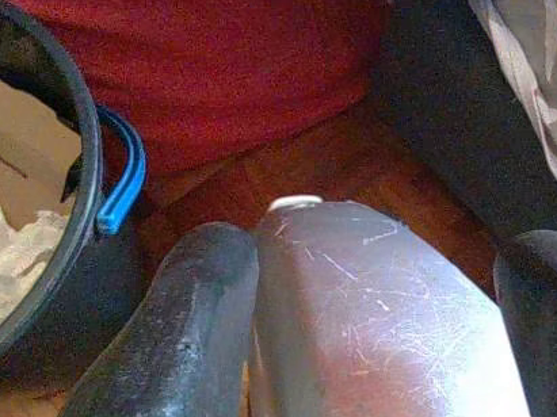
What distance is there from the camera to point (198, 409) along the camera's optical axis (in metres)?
0.06

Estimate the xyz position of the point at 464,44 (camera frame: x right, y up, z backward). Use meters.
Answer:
(0.153, 0.137, -0.445)

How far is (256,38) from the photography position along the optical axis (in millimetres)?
524

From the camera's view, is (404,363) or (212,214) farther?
(212,214)

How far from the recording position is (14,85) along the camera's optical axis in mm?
453

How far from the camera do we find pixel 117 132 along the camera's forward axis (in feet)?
1.42

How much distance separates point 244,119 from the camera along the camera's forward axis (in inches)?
23.64

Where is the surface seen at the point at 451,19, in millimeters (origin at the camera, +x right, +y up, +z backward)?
(144, 158, -448)

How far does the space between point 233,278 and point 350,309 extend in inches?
2.36

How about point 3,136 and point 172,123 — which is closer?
point 3,136

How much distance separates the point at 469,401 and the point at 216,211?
53.8 cm

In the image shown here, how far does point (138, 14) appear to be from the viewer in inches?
17.48

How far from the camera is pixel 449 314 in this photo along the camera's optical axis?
0.13 metres

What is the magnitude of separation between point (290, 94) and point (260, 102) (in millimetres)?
37

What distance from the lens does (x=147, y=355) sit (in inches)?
2.53

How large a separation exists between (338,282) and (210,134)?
46.4 centimetres

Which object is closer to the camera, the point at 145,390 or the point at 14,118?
the point at 145,390

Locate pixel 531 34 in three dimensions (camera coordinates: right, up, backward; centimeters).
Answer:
(18.3, 12.7, -38.3)

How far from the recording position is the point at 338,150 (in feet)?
2.15

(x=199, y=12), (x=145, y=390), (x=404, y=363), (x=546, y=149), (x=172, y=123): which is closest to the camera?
(x=145, y=390)

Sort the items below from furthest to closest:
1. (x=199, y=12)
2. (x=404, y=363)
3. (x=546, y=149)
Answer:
(x=199, y=12) → (x=546, y=149) → (x=404, y=363)

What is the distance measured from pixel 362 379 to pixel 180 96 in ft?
1.49

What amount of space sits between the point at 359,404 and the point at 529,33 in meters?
0.36
